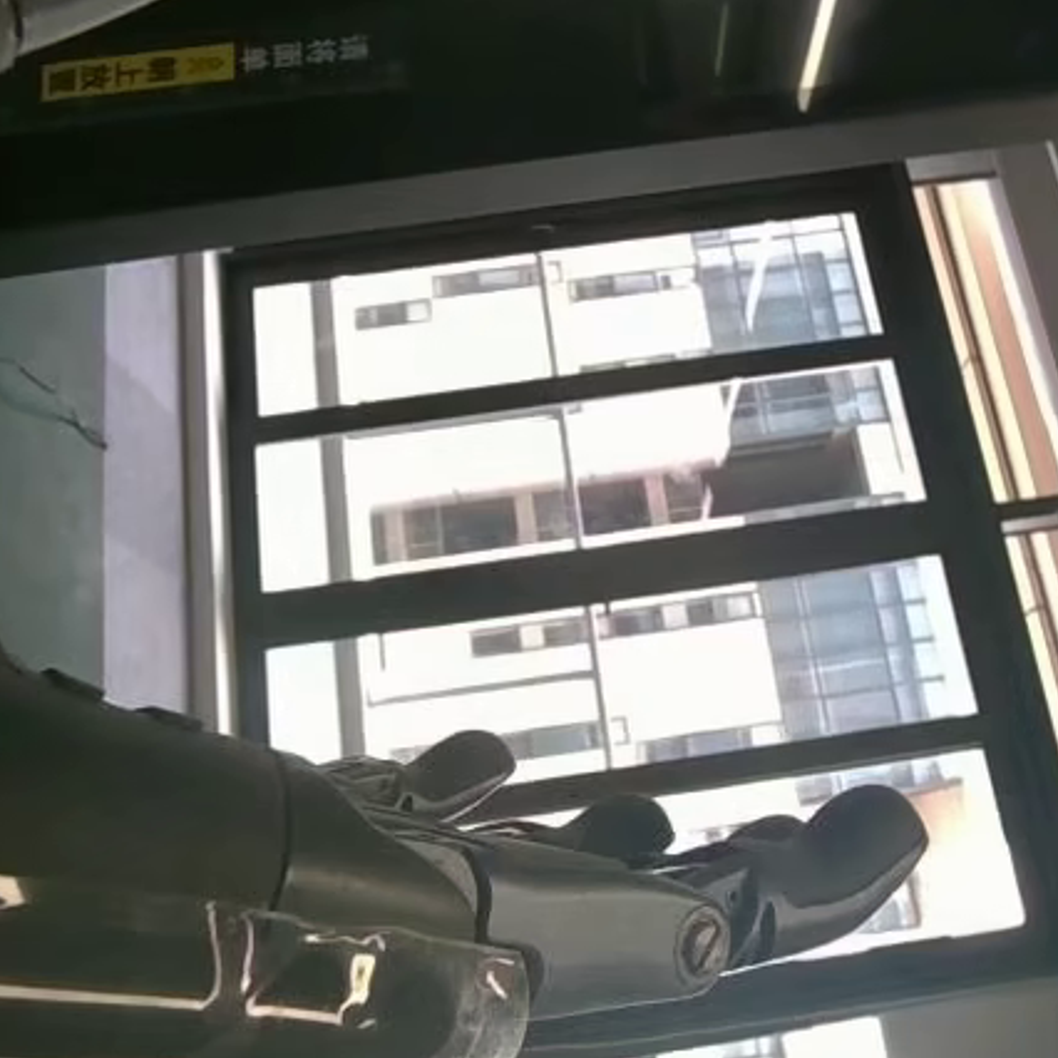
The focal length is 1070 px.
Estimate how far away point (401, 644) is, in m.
2.606
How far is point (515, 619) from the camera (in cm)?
261.7
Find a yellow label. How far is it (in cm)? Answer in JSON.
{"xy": [204, 63], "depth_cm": 47.1}
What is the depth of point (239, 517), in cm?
272.5
